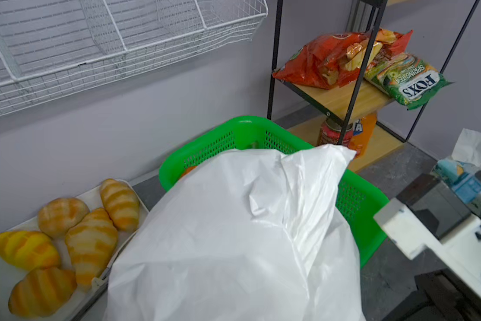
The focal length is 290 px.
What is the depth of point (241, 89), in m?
0.712
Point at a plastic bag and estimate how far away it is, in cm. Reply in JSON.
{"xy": [234, 278], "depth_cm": 16.1}
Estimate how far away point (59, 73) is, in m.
0.312
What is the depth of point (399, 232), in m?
0.185
